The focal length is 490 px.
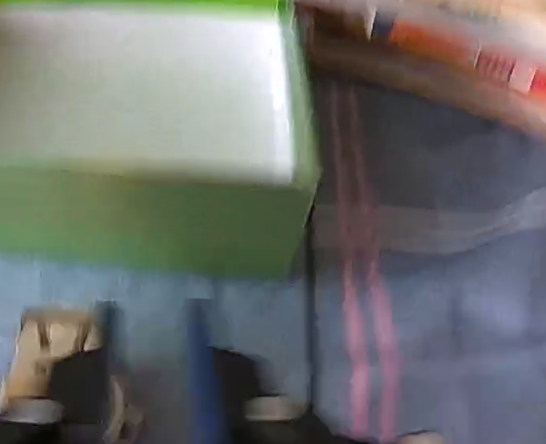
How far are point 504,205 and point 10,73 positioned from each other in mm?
357

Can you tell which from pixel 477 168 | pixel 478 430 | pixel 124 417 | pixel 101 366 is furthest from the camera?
pixel 477 168

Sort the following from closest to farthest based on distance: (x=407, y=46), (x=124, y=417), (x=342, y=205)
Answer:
1. (x=124, y=417)
2. (x=342, y=205)
3. (x=407, y=46)

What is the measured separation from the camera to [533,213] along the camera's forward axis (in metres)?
0.28

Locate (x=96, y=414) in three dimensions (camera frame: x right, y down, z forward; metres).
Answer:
(-0.031, 0.036, 0.081)

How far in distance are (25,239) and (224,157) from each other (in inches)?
5.01

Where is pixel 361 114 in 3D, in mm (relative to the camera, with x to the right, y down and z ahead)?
(63, -72, 332)

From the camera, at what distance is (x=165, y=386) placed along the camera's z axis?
202 mm

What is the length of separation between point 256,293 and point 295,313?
0.071 ft

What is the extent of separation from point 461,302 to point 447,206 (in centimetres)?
7.1

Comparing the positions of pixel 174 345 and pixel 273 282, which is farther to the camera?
pixel 273 282

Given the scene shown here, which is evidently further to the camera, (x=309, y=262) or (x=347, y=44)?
(x=347, y=44)

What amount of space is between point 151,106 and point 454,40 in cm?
21.0

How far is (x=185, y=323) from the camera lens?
0.731ft

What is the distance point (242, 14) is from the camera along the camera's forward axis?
13.25 inches

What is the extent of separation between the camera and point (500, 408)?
0.22m

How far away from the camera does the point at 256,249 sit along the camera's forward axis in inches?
8.63

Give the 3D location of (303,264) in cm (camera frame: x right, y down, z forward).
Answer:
(1.6, 2.2, 25.5)

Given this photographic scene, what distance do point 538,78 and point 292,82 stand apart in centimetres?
21.5

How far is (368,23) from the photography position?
304 mm

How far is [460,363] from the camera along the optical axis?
22.8cm

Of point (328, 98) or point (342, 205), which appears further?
point (328, 98)

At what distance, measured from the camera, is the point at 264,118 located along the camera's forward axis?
0.32 metres
